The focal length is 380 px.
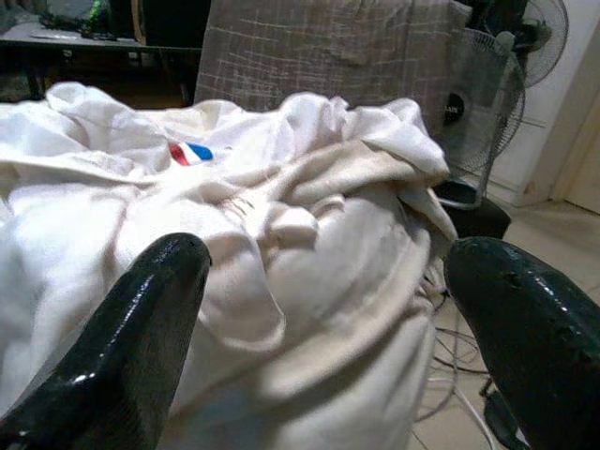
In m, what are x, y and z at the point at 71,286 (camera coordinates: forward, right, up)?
(0.124, -0.074, -0.021)

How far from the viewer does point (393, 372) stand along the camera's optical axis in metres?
0.241

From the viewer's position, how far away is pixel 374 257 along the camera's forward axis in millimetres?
228

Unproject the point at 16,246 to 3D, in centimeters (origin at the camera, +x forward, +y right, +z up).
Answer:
(14.0, -10.4, -0.9)

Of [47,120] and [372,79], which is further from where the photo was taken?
[372,79]

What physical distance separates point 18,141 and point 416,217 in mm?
286

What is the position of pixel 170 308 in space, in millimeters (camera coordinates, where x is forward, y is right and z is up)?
(76, -26, -17)

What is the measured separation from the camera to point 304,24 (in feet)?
1.793

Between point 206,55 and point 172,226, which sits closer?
point 172,226

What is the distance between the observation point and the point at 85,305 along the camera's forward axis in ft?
0.407

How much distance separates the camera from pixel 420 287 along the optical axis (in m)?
0.263

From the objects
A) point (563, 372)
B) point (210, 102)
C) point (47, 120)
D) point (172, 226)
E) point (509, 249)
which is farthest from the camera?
point (210, 102)

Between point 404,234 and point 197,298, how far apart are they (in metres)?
0.193

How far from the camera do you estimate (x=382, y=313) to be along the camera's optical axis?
0.225 meters

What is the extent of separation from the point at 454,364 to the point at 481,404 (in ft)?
0.379

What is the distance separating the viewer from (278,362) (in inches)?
7.53

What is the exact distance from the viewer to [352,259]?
8.33 inches

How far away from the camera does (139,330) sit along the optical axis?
0.063 metres

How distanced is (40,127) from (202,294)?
248mm

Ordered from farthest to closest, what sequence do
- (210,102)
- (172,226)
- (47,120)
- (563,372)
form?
(210,102), (47,120), (172,226), (563,372)

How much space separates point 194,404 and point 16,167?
18.9 cm

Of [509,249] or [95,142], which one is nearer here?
[509,249]
